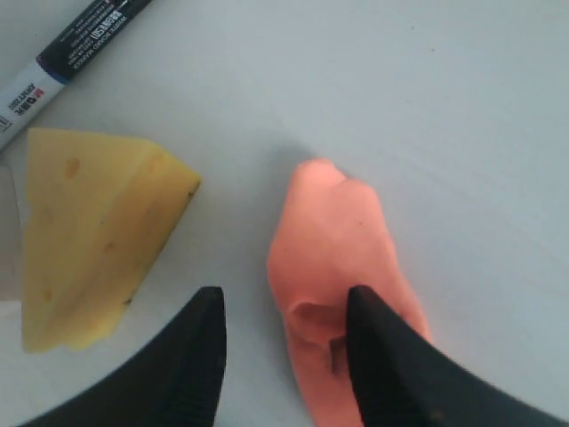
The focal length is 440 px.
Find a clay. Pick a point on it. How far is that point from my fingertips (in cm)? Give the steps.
Where the fingertips would meet: pixel (288, 318), depth ≈ 12.0 cm
Clay: pixel (332, 245), depth ≈ 13.3 cm
Ahead = object depth - fingertip depth = 13.3 - 12.0 = 1.3 cm
Right of the fingertips ≈ 1.4 cm
Down from the fingertips ≈ -1.9 cm
Total distance = sqrt(ahead^2 + right^2 + down^2) = sqrt(1.3^2 + 1.4^2 + (-1.9)^2) = 2.7 cm
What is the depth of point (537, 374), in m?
0.120
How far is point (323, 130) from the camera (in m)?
0.158
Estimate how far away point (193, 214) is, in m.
0.164
